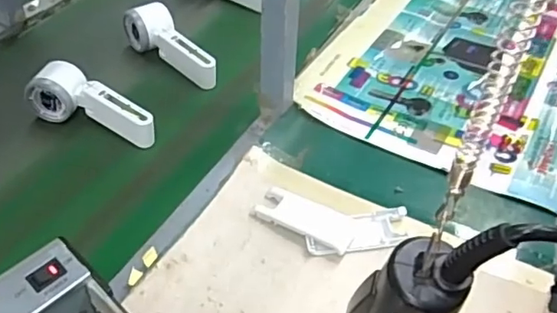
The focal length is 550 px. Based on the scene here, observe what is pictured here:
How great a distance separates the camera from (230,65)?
0.768m

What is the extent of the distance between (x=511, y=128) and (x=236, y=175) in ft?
1.111

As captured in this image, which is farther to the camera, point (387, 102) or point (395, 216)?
point (387, 102)

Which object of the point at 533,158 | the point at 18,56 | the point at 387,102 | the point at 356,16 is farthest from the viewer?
the point at 356,16

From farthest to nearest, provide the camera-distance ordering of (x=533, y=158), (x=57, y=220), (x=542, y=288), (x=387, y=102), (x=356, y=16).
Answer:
(x=356, y=16) → (x=387, y=102) → (x=533, y=158) → (x=57, y=220) → (x=542, y=288)

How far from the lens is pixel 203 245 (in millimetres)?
533

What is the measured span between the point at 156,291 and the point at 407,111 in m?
0.382

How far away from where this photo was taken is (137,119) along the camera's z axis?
2.070 feet

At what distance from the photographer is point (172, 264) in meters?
0.510

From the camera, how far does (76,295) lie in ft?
1.109

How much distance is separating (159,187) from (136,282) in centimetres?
14.7

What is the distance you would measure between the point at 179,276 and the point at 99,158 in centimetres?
20.5

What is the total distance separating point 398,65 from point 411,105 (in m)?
0.091

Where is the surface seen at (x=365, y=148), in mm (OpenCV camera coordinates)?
(100, -10, 646)

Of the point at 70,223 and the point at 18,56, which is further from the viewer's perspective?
the point at 18,56

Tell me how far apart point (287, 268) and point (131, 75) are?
388 millimetres

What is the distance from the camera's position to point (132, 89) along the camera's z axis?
72.5 cm

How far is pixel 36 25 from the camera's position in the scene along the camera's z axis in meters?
0.859

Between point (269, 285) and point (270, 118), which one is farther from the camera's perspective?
point (270, 118)

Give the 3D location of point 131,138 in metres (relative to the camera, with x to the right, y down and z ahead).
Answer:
(-0.174, -0.022, 0.649)

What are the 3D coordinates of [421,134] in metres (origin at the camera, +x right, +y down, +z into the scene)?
(0.170, -0.026, 0.663)

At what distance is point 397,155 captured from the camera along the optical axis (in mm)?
637

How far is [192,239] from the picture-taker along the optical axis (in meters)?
0.533
